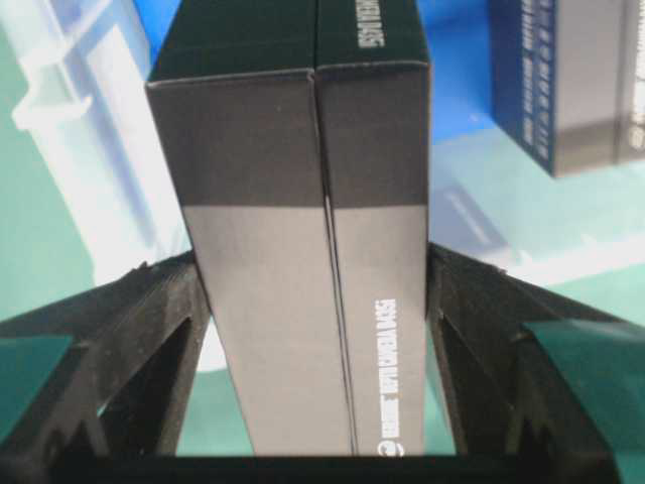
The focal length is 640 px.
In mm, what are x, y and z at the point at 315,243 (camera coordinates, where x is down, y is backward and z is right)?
(1, -138, 1)

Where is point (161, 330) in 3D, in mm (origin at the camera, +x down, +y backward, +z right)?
(18, -125, -29)

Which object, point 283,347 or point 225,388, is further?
point 225,388

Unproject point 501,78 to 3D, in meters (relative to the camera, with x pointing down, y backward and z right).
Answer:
(-0.091, -0.364, 0.107)

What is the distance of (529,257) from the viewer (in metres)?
0.30

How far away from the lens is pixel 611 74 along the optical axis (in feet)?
0.96

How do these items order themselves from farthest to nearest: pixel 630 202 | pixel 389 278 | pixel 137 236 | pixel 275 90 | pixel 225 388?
pixel 225 388 > pixel 630 202 > pixel 137 236 > pixel 389 278 > pixel 275 90

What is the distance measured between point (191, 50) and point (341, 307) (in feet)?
0.22

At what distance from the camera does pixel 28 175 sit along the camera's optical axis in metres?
0.41

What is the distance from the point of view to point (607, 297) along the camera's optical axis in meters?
0.52

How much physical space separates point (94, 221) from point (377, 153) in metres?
0.17

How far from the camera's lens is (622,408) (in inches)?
3.40

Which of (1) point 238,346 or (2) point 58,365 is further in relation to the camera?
(1) point 238,346

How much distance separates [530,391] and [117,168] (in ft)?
0.65

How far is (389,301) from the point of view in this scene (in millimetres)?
149

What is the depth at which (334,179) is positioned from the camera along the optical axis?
12.7 centimetres

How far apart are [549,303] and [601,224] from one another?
212 millimetres

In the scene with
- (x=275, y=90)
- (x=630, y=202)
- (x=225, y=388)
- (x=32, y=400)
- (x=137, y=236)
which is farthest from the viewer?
(x=225, y=388)

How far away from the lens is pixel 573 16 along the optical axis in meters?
0.28

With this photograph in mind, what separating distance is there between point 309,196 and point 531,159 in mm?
267

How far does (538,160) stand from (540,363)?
260mm

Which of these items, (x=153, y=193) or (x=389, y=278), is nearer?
(x=389, y=278)

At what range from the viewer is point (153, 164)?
29.7cm
